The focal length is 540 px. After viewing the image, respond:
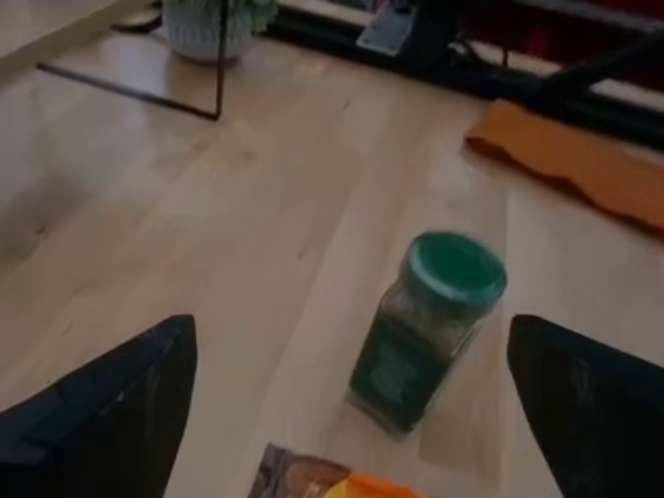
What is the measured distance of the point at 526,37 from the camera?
1898 mm

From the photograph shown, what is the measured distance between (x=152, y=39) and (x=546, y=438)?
61.0cm

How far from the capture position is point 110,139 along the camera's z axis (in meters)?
0.44

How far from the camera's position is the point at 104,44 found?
0.56 meters

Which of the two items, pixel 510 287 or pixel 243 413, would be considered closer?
pixel 243 413

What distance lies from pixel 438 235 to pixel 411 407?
0.289 feet

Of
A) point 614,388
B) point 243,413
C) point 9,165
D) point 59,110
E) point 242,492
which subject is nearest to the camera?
point 614,388

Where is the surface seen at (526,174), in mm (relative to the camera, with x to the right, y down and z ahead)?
(186, -72, 524)

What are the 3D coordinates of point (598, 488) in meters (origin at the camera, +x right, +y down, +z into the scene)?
(0.040, 0.036, 0.083)

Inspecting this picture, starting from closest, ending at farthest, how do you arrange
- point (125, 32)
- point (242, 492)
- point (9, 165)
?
1. point (242, 492)
2. point (9, 165)
3. point (125, 32)

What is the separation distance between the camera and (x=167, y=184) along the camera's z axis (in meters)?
0.41

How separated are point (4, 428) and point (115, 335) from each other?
0.26 metres

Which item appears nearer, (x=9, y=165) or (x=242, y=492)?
(x=242, y=492)

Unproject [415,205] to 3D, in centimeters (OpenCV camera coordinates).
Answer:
(6.8, -3.6, 45.1)

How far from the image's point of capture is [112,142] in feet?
1.42

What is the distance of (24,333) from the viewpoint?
0.945ft

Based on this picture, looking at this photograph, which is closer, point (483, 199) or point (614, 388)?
point (614, 388)

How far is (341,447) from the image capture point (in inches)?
10.98

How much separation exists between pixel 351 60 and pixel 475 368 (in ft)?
1.43

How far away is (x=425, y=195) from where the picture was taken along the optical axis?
46.5 centimetres

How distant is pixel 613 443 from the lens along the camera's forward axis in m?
0.08

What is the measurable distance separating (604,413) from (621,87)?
2.546 feet

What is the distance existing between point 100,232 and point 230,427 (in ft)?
0.55
